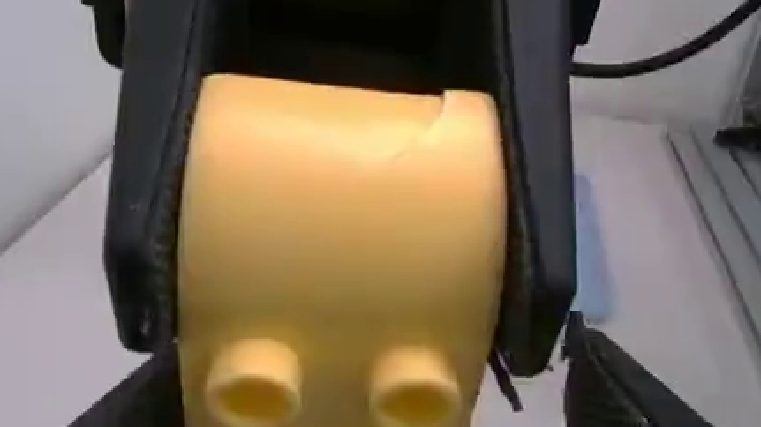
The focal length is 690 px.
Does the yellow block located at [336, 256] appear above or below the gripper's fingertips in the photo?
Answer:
Above
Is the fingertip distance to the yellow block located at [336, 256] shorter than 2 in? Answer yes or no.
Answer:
Yes
